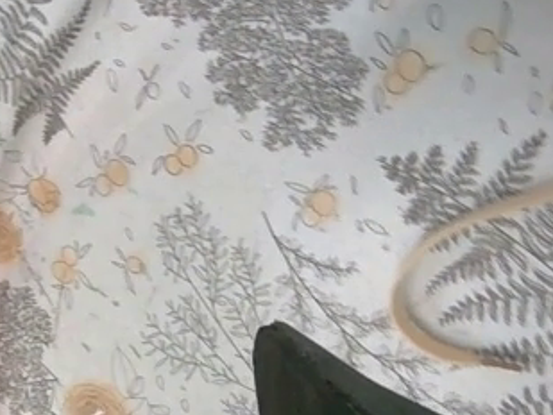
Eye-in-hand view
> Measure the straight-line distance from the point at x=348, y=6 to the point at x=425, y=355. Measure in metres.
Around 0.134 m.
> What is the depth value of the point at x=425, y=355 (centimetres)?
Around 31.1 cm.
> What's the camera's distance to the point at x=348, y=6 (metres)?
Around 0.296 m.
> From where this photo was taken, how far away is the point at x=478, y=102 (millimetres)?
Around 287 mm.
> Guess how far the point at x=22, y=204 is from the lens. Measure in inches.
Around 14.5 in.
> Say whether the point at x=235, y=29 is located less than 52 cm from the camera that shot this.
Yes.
